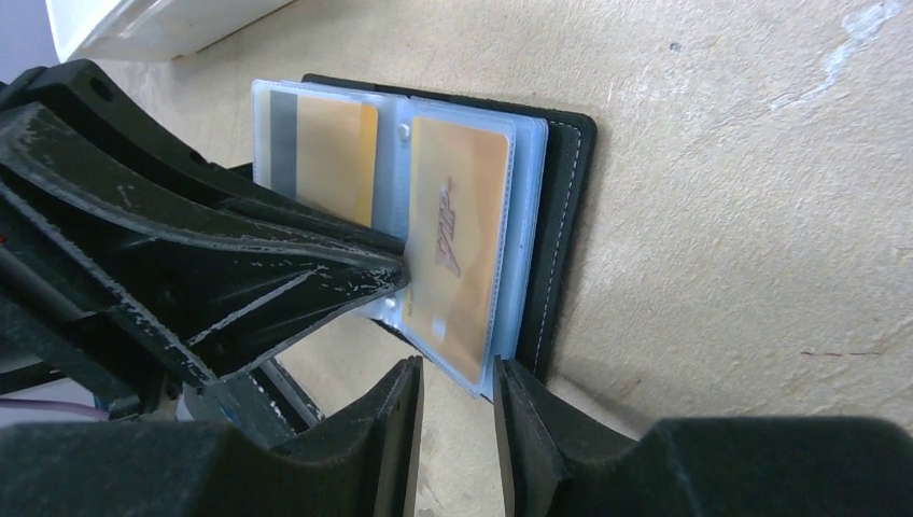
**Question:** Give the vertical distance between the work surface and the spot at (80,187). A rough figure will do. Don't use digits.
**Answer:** one hundred six millimetres

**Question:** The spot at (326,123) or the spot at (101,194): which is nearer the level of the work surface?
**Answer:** the spot at (326,123)

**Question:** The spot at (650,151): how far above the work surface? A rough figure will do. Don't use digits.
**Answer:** zero millimetres

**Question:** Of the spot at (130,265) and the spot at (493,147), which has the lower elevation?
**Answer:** the spot at (493,147)

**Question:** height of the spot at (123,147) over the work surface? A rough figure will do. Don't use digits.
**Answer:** ninety-one millimetres

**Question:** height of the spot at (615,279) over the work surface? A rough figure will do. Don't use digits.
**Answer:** zero millimetres

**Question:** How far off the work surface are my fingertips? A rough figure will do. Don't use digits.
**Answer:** twenty-six millimetres

